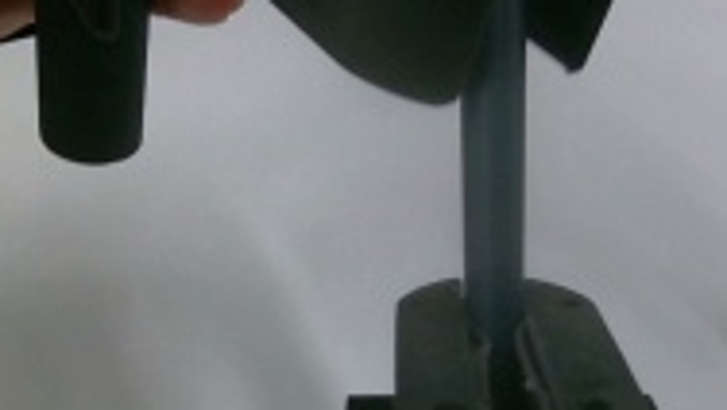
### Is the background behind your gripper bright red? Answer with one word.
No

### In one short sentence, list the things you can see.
I can see dark gripper fingers, a grey rod or strip, a dark cylinder with a rounded end, part of a person's finger and a pale background.

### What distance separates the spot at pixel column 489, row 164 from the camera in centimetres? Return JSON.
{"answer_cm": 8.5}

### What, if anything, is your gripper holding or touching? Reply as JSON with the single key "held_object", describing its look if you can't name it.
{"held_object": "grey rod or strip"}

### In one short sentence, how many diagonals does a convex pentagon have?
A convex pentagon has five diagonals.

